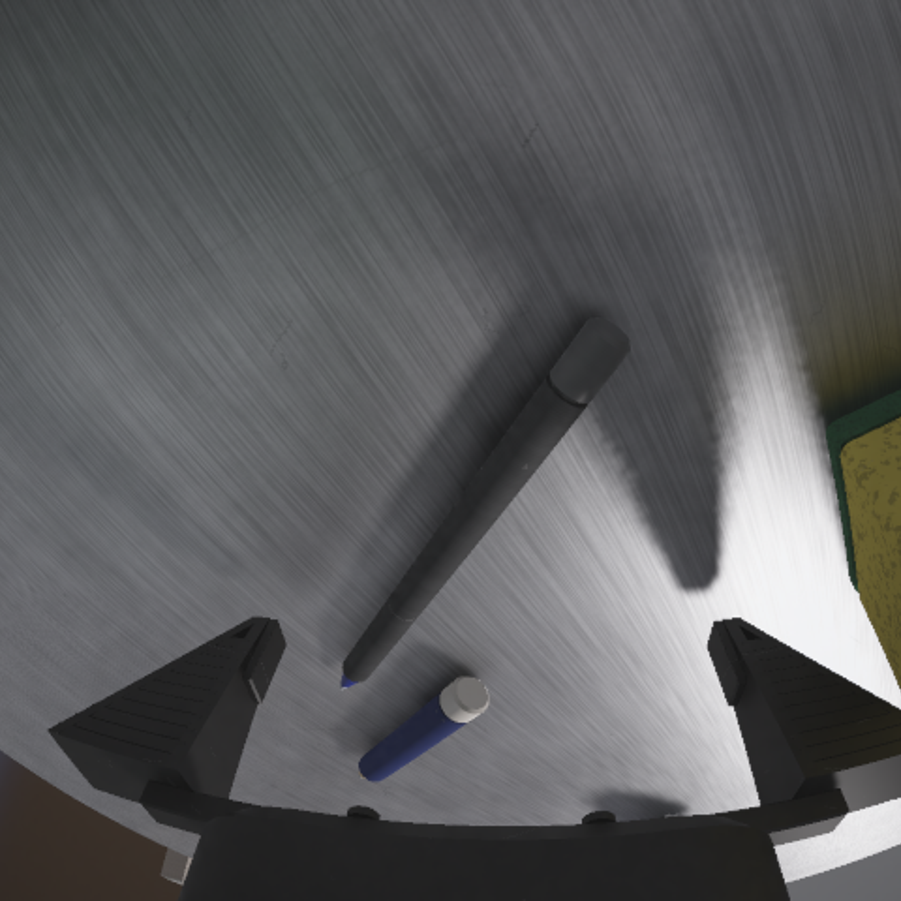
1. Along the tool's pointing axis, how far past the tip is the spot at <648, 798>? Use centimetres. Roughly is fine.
3 centimetres from the fingertips.
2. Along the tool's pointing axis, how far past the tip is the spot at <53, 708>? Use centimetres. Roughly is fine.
4 centimetres from the fingertips.
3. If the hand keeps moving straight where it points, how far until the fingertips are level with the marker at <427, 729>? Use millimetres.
The marker at <427, 729>: 6 millimetres.
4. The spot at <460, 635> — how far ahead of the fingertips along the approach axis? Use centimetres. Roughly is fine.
About 1 centimetre along the axis.
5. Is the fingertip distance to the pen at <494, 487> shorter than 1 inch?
No.
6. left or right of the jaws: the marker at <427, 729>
Left, I think.
